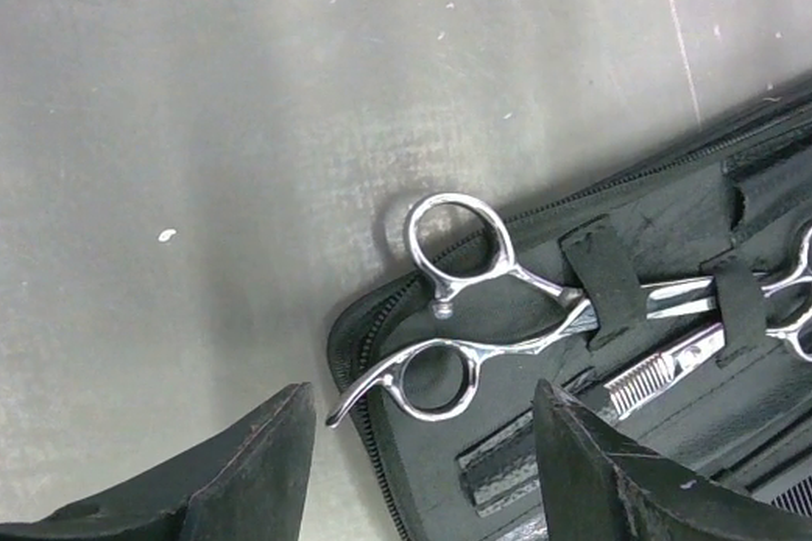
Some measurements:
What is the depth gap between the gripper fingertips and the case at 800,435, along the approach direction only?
39 mm from the fingertips.

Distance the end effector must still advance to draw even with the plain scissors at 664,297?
Something like 52 mm.

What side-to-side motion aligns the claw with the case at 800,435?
Around 150 mm to the right.

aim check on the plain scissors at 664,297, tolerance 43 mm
no

